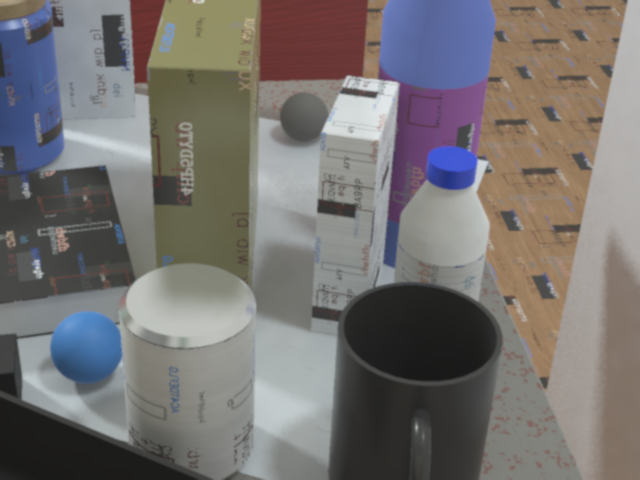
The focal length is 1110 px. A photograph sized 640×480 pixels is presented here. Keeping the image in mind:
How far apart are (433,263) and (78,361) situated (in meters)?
0.225

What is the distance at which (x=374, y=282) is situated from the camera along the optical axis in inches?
30.58

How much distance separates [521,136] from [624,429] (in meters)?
1.842

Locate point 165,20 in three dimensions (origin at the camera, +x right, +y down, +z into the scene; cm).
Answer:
(-9.7, -13.8, 69.9)

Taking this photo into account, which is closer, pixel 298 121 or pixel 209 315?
pixel 209 315

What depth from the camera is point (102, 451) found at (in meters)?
0.595

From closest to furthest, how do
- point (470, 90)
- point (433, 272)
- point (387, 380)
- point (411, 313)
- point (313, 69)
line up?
point (387, 380) → point (411, 313) → point (433, 272) → point (470, 90) → point (313, 69)

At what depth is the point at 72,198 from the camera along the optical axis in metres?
0.829

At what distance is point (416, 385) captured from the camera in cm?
55.7

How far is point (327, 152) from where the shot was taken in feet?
2.234

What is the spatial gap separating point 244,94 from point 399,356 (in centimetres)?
17.9

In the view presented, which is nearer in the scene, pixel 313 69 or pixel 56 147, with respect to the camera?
pixel 56 147

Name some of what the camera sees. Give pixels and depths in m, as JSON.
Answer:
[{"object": "ball", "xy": [86, 347], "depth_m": 0.680}]

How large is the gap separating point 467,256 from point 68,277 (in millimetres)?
268

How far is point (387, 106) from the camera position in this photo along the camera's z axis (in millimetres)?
706

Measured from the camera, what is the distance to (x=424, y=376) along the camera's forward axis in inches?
26.09

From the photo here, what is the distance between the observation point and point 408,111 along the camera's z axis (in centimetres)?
75.5

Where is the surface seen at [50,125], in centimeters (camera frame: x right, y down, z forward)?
(-21.9, -9.3, 90.8)
